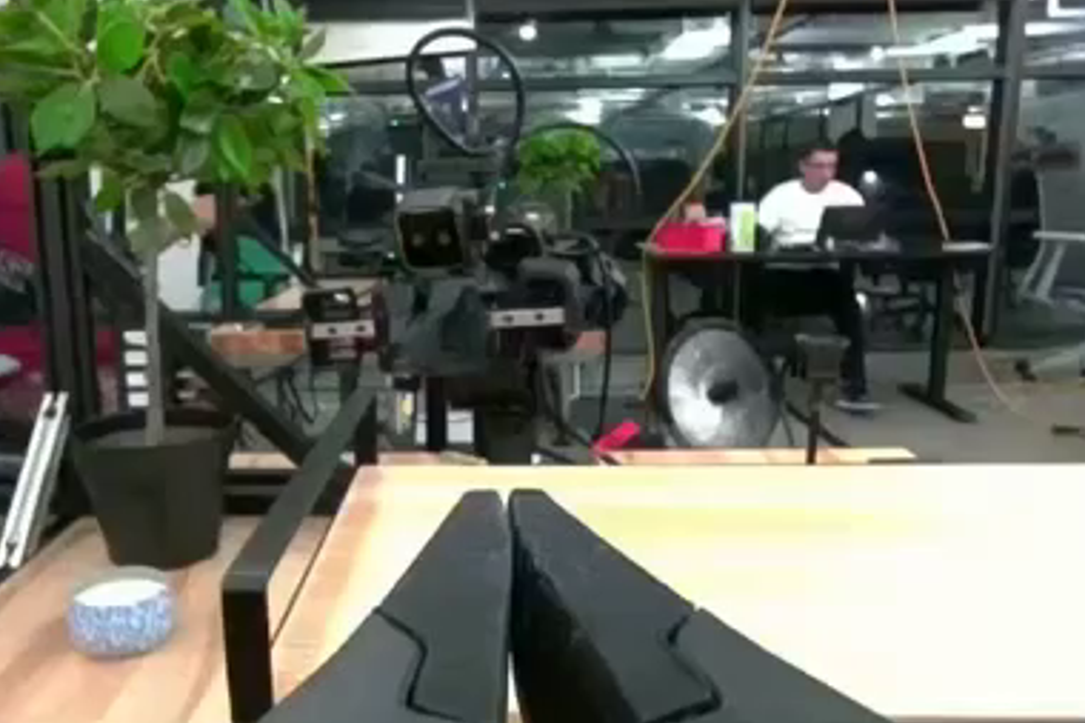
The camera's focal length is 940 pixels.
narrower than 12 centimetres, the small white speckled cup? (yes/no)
Yes
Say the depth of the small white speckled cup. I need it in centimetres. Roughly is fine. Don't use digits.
Fifty-three centimetres
